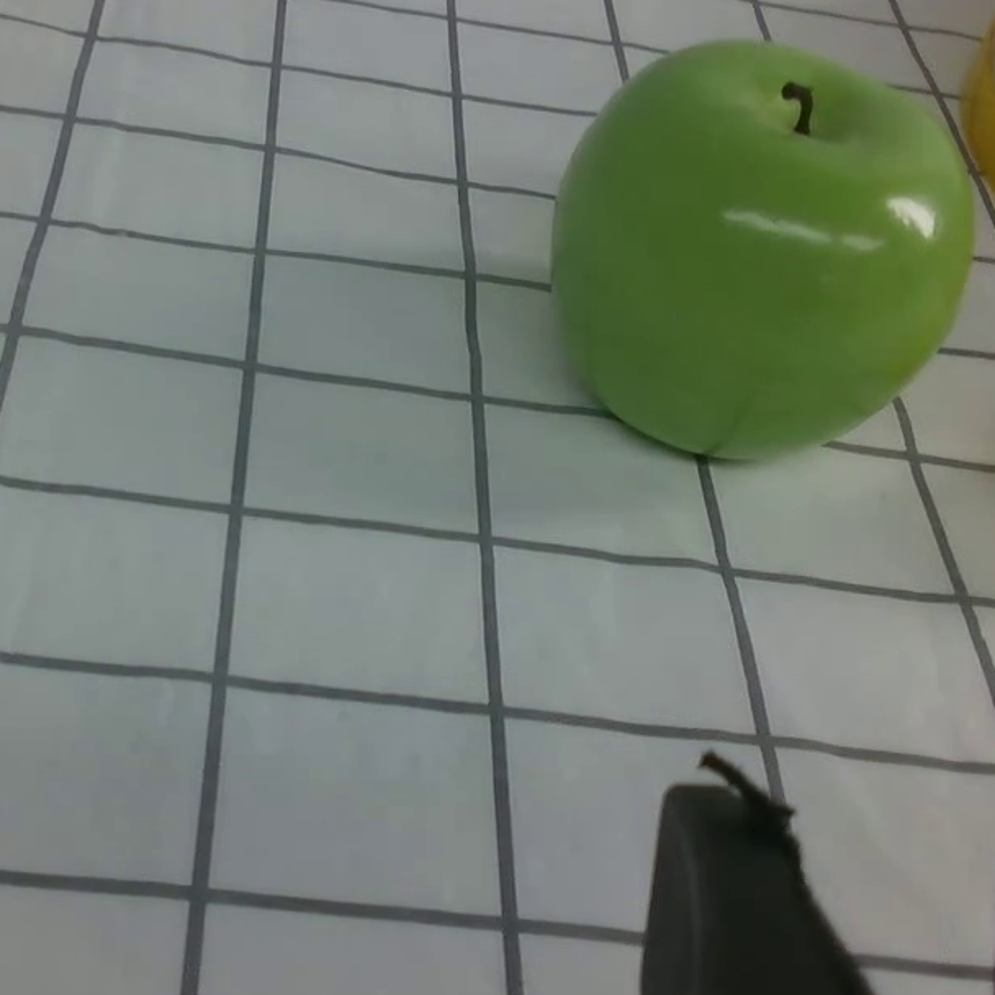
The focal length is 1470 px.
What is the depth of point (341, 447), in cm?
29.5
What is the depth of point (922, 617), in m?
0.29
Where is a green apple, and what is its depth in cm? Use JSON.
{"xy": [763, 200], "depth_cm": 26.2}
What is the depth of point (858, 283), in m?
0.27
